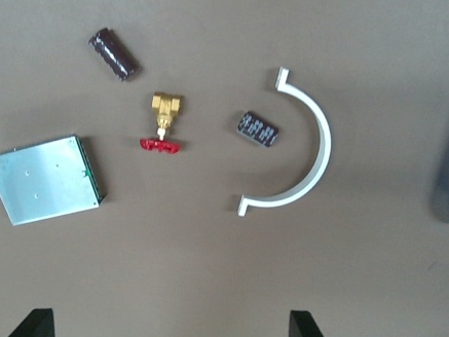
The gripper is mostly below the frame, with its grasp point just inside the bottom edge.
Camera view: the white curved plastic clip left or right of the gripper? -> right
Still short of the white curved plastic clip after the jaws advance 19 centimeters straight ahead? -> yes
